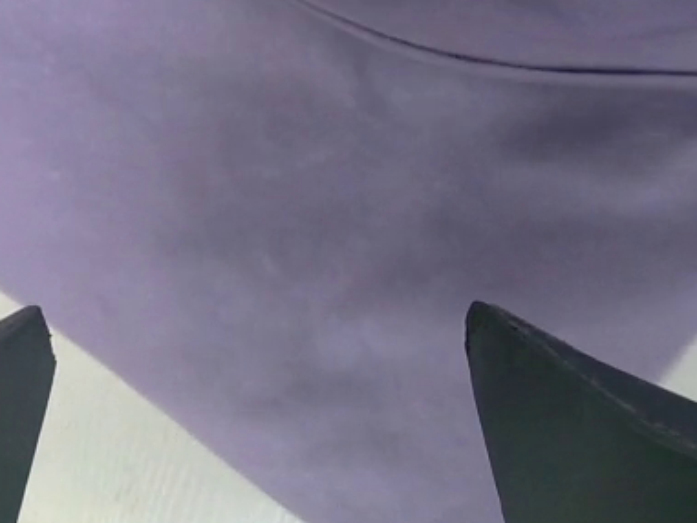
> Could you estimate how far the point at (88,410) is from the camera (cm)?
Around 25.6 centimetres.
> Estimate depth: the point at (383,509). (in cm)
Its depth is about 24.6 centimetres.
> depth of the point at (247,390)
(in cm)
I'd estimate 24.4 centimetres.
